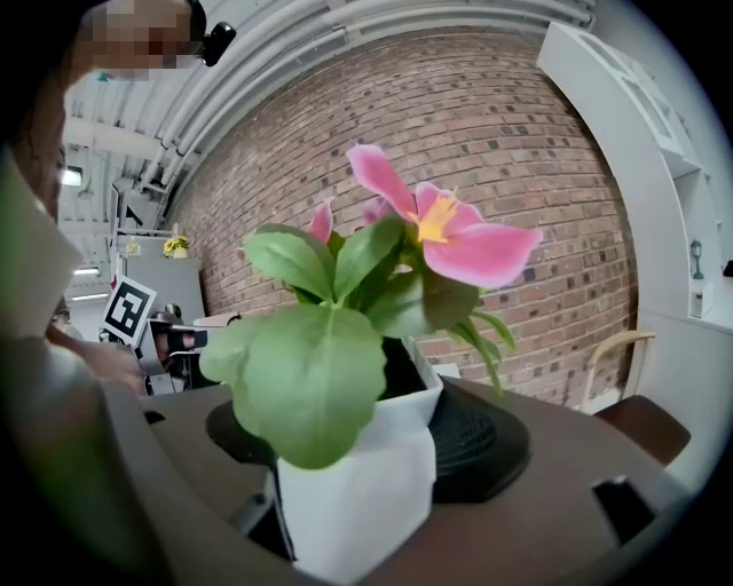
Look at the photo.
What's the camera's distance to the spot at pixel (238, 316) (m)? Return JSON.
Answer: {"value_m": 0.847}
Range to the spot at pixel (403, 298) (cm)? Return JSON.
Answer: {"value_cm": 7.7}
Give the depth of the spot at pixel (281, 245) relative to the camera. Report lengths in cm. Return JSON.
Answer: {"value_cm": 7.3}
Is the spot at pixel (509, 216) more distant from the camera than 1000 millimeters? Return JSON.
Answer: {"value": false}
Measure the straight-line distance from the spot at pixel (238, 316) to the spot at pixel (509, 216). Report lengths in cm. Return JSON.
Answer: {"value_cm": 132.0}
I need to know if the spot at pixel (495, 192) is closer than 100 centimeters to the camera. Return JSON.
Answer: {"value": true}
